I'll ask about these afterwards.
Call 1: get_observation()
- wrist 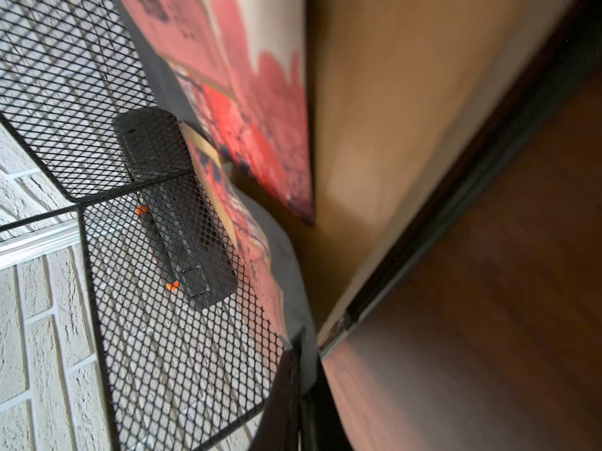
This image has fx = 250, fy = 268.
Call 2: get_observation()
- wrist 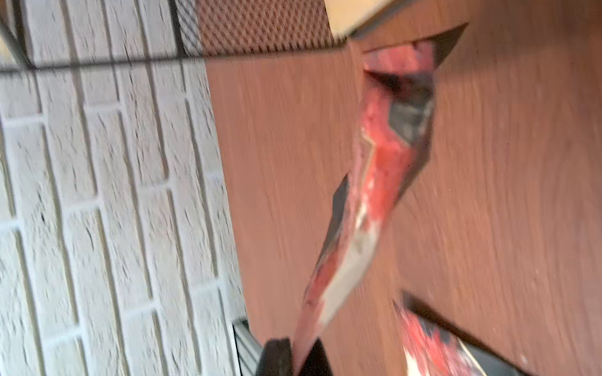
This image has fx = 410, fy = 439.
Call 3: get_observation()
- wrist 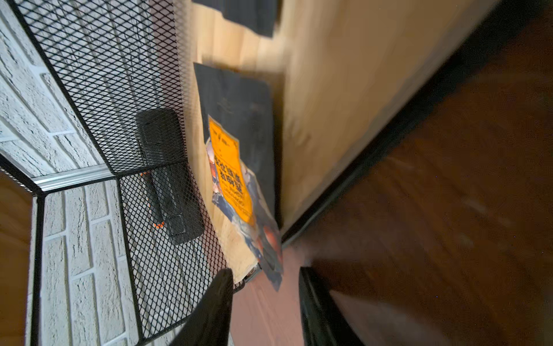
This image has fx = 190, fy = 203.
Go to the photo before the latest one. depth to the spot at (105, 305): 579 millimetres
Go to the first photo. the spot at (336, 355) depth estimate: 112 millimetres
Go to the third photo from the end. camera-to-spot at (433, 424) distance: 68 millimetres
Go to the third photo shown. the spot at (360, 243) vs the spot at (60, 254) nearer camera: The spot at (360, 243)
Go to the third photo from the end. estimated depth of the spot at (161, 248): 311 millimetres
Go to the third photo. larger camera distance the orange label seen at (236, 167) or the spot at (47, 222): The spot at (47, 222)
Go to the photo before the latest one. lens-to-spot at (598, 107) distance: 118 millimetres
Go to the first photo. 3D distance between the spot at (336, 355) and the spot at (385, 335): 46 millimetres
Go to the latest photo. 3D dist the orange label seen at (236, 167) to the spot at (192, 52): 81 millimetres
